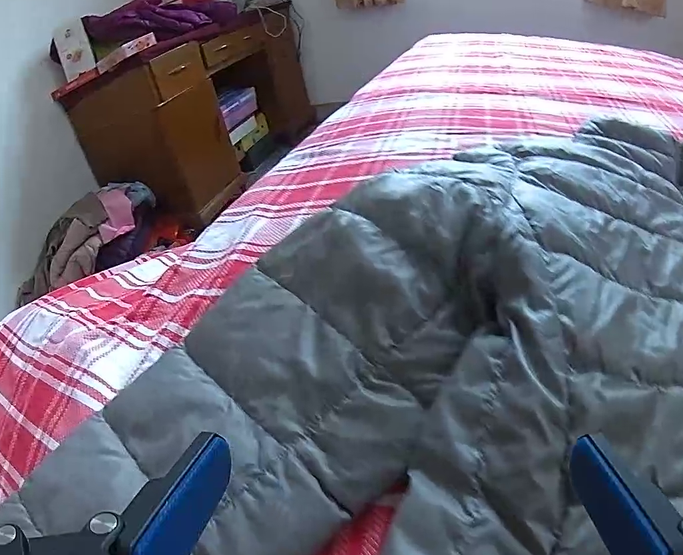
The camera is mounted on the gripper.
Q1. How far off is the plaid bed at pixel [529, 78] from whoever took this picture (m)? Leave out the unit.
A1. 0.627

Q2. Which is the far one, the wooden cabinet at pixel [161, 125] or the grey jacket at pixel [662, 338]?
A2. wooden cabinet

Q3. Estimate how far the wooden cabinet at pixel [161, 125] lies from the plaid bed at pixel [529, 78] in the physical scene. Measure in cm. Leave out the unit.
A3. 117.3

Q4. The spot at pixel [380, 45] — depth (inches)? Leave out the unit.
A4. 74.9

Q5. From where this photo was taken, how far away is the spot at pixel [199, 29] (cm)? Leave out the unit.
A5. 132.5

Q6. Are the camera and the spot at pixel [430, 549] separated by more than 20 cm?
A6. no

